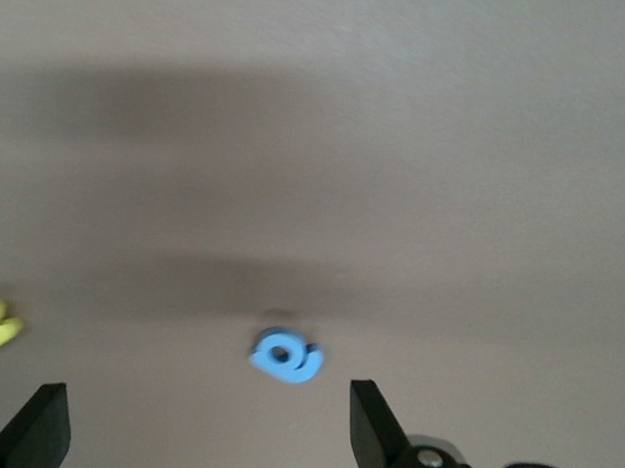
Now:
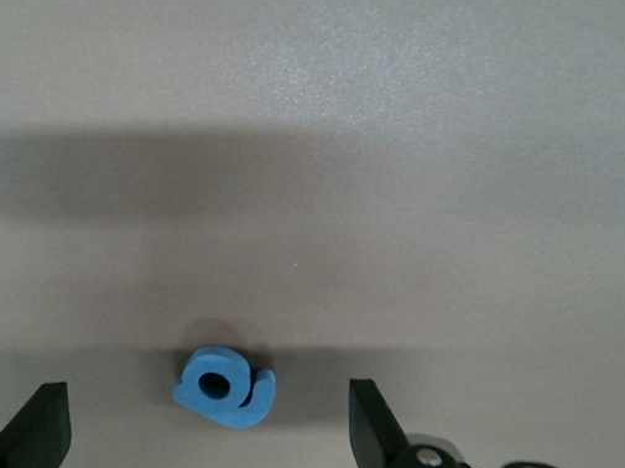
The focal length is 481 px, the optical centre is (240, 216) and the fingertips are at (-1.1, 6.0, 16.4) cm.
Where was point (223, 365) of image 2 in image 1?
[286, 341]
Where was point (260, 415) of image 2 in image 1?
[311, 373]
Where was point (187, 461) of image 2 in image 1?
[255, 402]
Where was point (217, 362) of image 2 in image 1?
[281, 339]
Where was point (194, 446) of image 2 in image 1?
[263, 390]
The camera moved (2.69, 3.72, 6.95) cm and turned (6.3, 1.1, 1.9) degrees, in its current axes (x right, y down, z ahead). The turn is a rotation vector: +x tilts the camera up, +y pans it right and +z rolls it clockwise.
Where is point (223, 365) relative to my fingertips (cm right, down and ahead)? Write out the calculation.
Same point in image 1: (286, 341)
Lens distortion: small
Without the rotation = (286, 341) rotated by (-6.3, -1.1, -1.9) degrees = (283, 398)
Shift in x = 283 - 223 = 60 px
Pixels from centre = 283 - 240 = 43 px
Depth = (focal length × move right - pixels from centre × move ahead) / shift = (481 × 2.69 - 43 × 6.95) / 60 = (1293.89 - 298.85) / 60 = 995.04 / 60 = 16.6 cm
Right of the camera = (x - centre x) × depth / focal length = (223 - 240) × 16.6 / 481 = -0.6 cm
Down from the camera = (y - centre y) × depth / focal length = (365 - 216) × 16.6 / 481 = 5.1 cm
Offset = (right, down, depth) - fingertips = (-0.6, 5.1, 16.6) - (-1.1, 6.0, 16.4) = (0.5, -0.9, 0.2) cm
Is that point where the fingertips would close? yes
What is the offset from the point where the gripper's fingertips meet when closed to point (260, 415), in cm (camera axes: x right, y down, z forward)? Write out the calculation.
Same point in image 1: (311, 373)
Lens distortion: small
Without the rotation = (311, 373) rotated by (-6.3, -1.1, -1.9) degrees = (311, 431)
Shift in x = 311 - 260 = 51 px
Pixels from centre = 311 - 240 = 71 px
Depth = (focal length × move right - pixels from centre × move ahead) / shift = (481 × 2.69 - 71 × 6.95) / 51 = (1293.89 - 493.45) / 51 = 800.44 / 51 = 15.7 cm
Right of the camera = (x - centre x) × depth / focal length = (260 - 240) × 15.7 / 481 = 0.7 cm
Down from the camera = (y - centre y) × depth / focal length = (415 - 216) × 15.7 / 481 = 6.5 cm
Offset = (right, down, depth) - fingertips = (0.7, 6.5, 15.7) - (-1.1, 6.0, 16.4) = (1.8, 0.5, -0.7) cm
Is that point where the fingertips would close? yes
